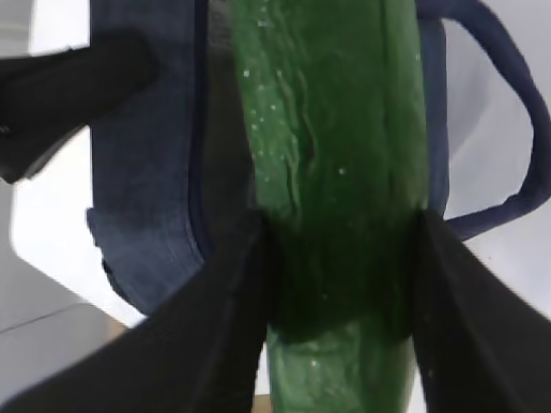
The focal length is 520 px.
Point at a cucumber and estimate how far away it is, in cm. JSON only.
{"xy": [324, 11], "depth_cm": 9.9}
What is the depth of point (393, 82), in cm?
10.4
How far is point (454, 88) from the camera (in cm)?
37.8
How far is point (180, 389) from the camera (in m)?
0.059
